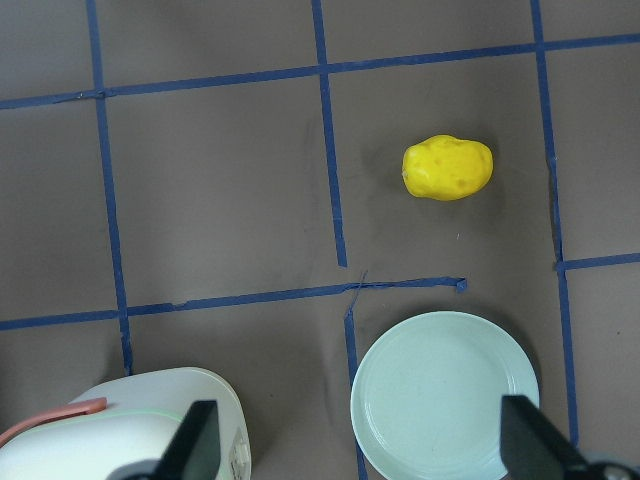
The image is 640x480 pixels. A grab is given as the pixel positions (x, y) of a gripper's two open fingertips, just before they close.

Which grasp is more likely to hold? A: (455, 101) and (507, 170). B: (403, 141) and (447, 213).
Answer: B

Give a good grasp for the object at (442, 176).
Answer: [[443, 211], [446, 127]]

